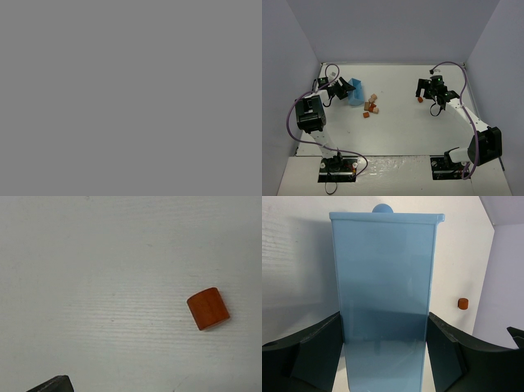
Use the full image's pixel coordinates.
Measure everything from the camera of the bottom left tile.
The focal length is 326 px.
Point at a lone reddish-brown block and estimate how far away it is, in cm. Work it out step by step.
Position in the image: (208, 308)
Endpoints: (200, 291), (215, 324)
Size in pixels = sqrt((215 - 200)**2 + (324 - 291)**2) = 36 px
Physical size ~ 3.1 cm
Distance = focal length * physical size / size in pixels = 326 * 3.1 / 36 = 28.1 cm
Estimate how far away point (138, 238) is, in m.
0.314
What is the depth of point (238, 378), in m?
0.292
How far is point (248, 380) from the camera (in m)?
0.290
